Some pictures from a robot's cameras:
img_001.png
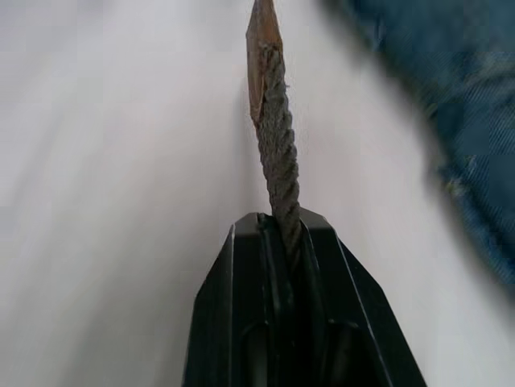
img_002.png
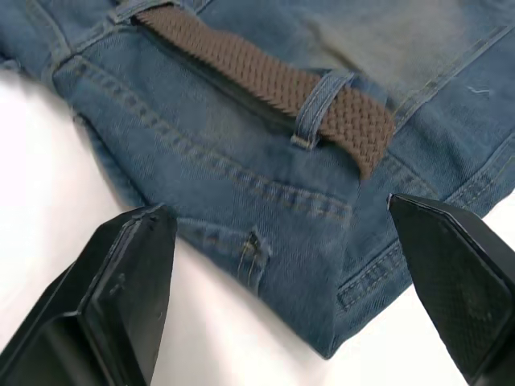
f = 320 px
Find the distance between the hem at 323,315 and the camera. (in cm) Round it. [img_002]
12 centimeters
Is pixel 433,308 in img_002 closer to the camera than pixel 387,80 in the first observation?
yep
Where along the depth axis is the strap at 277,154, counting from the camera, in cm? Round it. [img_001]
7 centimeters
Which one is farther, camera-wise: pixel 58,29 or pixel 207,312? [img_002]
pixel 58,29
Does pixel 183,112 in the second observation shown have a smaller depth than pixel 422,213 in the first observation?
nope
